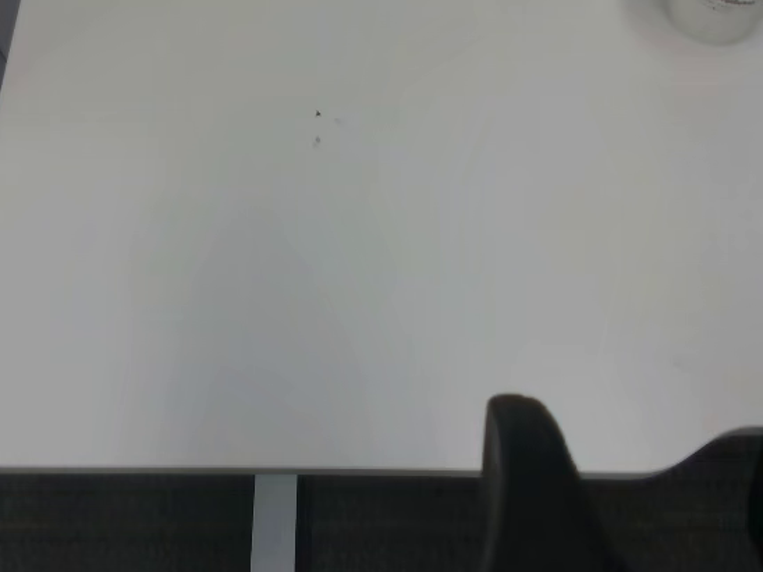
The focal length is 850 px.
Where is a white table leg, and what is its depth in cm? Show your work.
Location: (272, 564)
Endpoints: (252, 529), (293, 530)
Span in the image = √((293 - 252)² + (530 - 529)²) = 41 px
True span ≈ 5.9 cm
Depth = focal length · true span / span in the image = 850 · 5.9 / 41 = 122.3 cm
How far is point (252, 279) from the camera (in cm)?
51.4
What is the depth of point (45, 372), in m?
0.493
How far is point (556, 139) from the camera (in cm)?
54.9
